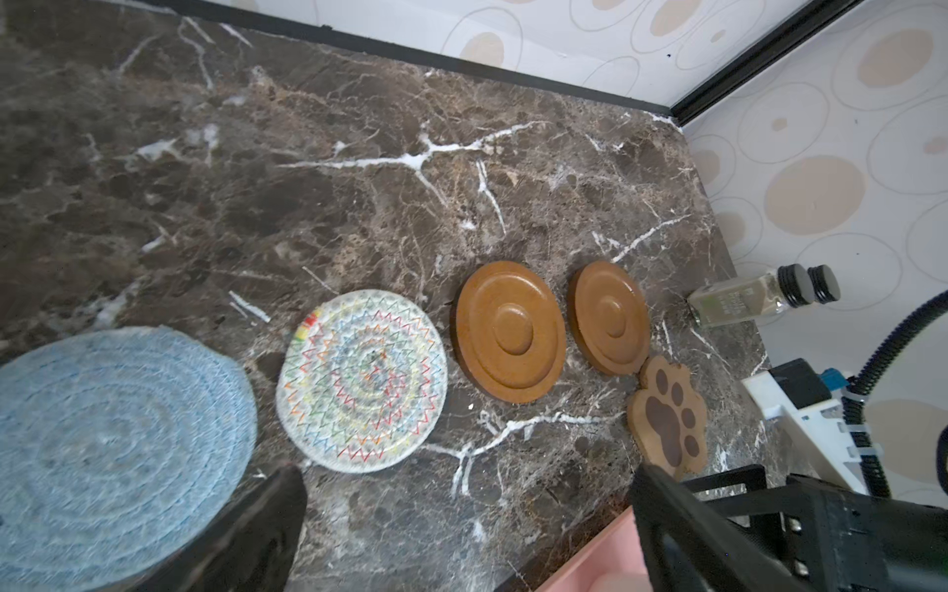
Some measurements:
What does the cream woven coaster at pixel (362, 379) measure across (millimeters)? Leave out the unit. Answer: 103
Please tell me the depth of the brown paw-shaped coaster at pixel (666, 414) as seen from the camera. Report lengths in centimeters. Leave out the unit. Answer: 34
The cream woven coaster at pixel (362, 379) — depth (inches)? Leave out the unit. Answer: 8
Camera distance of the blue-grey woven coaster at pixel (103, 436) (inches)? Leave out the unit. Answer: 6
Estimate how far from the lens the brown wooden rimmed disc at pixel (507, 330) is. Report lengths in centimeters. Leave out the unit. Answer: 27
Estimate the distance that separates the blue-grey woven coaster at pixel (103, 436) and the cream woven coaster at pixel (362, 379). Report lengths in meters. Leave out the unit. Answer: 0.12
